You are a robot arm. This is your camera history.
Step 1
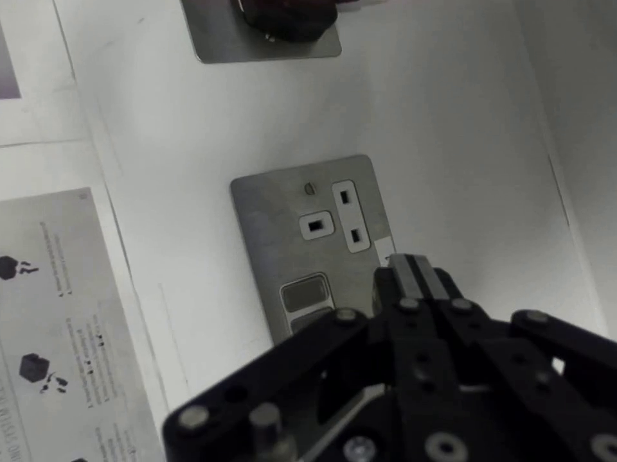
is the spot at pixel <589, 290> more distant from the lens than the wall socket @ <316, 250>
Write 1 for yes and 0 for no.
1
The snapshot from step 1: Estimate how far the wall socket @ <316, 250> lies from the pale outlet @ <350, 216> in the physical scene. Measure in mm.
about 29 mm
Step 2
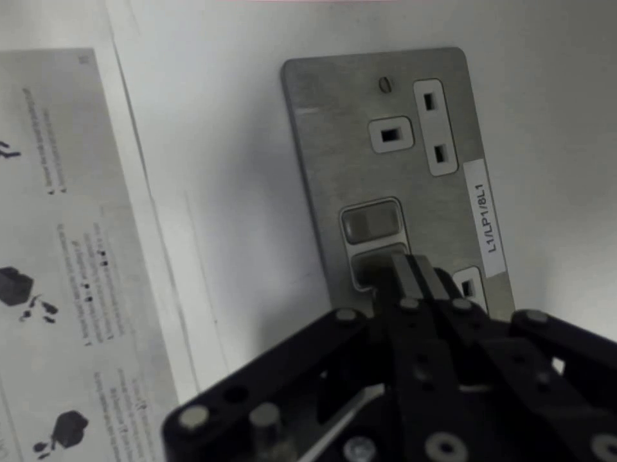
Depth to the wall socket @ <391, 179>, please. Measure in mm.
about 174 mm
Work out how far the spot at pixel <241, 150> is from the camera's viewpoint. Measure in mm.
about 155 mm
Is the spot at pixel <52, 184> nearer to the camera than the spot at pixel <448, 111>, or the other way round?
the spot at pixel <52, 184>
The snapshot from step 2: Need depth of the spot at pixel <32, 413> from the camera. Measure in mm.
about 128 mm
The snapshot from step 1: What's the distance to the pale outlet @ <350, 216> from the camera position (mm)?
about 243 mm
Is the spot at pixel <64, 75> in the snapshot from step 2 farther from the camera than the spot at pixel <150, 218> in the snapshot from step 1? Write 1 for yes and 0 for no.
0
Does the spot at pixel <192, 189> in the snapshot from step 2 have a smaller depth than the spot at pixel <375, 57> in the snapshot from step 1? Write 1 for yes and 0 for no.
1
